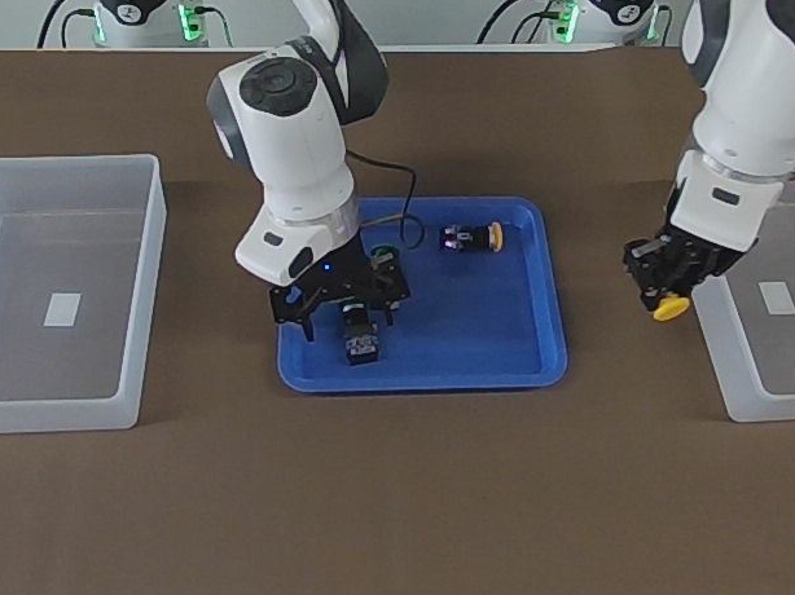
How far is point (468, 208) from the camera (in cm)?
104.9
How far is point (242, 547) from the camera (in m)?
0.814
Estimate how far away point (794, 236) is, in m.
1.054
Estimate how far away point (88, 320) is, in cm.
96.1
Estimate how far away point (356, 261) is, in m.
0.811
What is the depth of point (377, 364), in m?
0.934
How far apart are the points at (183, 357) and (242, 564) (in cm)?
24.6
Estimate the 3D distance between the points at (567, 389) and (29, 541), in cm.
60.0
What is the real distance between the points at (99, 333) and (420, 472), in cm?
41.4
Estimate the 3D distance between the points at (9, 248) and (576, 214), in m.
0.743
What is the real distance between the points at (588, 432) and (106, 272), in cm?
61.4
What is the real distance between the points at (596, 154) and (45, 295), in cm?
75.7
